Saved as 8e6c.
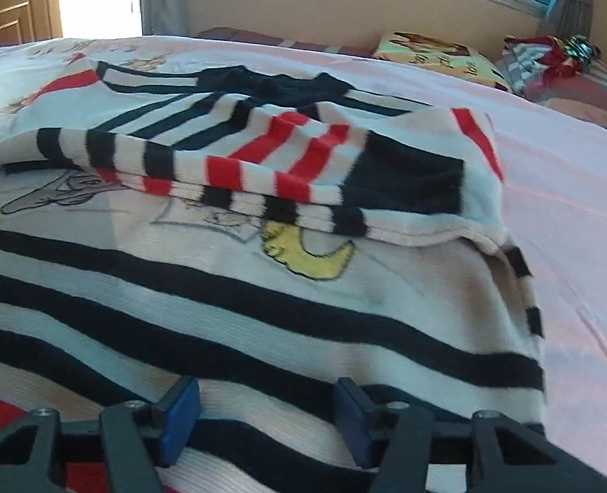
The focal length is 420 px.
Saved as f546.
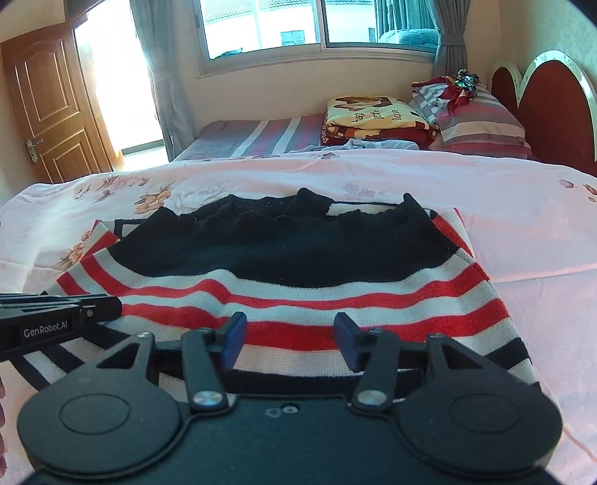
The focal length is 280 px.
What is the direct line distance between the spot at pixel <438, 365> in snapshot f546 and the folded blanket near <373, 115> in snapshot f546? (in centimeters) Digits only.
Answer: 129.2
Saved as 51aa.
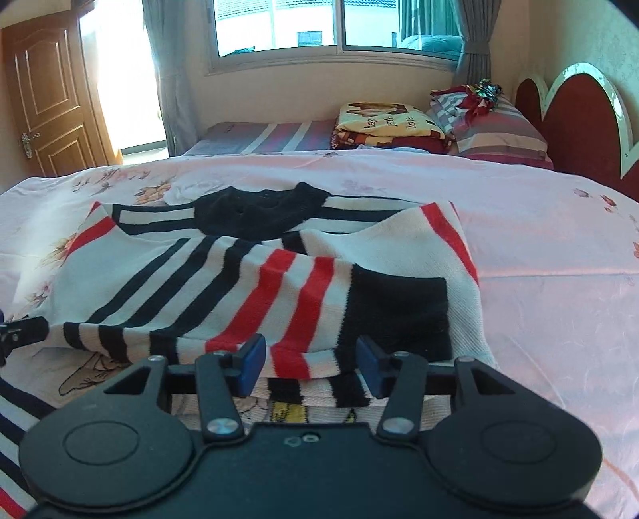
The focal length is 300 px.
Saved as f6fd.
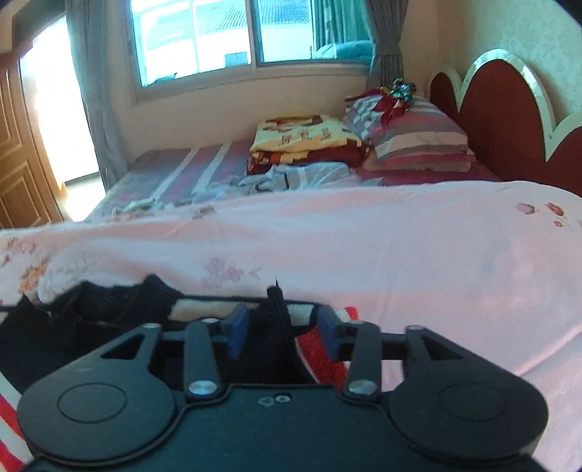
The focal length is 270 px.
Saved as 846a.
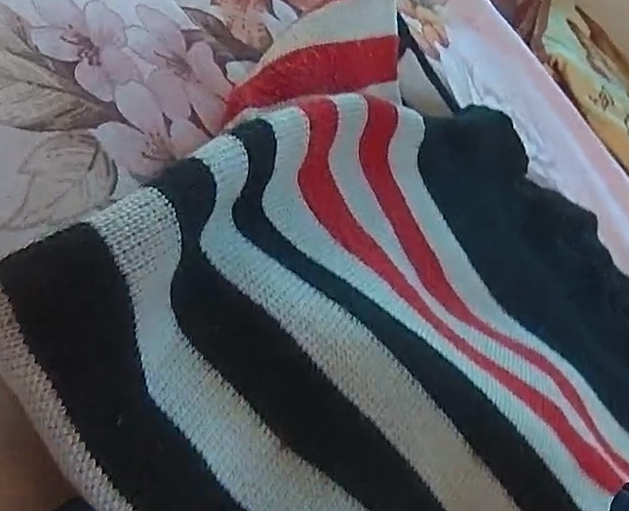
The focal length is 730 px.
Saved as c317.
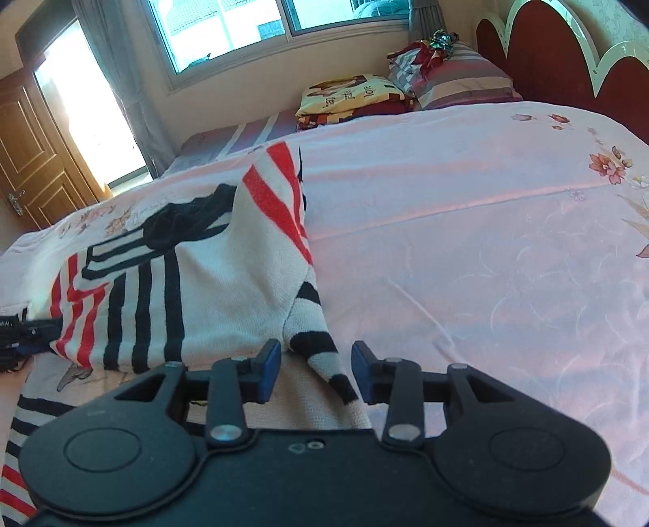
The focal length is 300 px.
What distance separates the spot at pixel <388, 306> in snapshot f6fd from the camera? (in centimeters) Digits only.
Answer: 20.0
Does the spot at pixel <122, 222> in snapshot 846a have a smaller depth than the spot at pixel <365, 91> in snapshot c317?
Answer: Yes.
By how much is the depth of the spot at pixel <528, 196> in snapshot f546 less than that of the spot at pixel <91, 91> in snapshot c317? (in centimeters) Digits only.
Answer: 142.8
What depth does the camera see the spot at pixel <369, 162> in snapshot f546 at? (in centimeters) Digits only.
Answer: 38.8
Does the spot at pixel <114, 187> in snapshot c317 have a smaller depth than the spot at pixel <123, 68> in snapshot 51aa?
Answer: No.
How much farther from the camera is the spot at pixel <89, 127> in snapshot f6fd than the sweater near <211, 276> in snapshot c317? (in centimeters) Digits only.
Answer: 110.5
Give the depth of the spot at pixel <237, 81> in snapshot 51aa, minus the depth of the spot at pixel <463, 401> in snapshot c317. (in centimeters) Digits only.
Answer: 148.7
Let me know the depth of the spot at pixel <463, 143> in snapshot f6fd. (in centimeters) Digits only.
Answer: 90.4
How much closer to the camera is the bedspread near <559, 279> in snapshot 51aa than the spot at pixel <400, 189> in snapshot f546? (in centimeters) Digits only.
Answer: 10.7
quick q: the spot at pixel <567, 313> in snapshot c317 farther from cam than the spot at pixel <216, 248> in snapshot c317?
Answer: No.
